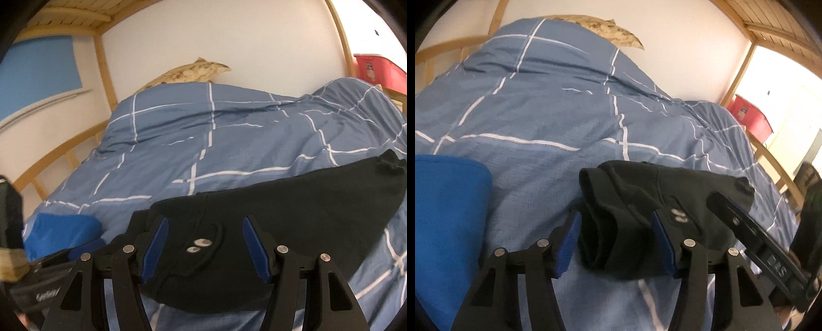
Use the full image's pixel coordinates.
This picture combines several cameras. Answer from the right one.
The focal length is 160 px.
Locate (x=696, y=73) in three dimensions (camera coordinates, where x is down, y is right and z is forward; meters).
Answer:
(-0.751, 0.602, 0.894)

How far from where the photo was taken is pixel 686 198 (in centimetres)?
21.3

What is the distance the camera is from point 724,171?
46.2cm

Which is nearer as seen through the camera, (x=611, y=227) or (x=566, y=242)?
(x=566, y=242)

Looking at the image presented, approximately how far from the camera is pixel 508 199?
133mm

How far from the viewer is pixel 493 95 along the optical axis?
0.240 metres

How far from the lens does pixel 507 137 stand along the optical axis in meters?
0.185

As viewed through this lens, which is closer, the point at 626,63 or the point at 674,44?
the point at 626,63

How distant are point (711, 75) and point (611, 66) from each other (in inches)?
37.16

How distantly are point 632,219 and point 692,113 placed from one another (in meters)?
0.930

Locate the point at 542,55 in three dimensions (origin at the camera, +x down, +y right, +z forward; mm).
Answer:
(-391, -247, 366)

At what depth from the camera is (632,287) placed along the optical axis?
13.4 centimetres

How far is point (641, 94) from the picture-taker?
66.0 cm

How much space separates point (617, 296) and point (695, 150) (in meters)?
0.412

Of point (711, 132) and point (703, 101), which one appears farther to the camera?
point (703, 101)

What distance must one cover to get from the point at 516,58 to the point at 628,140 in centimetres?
48.1

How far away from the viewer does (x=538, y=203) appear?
0.148m
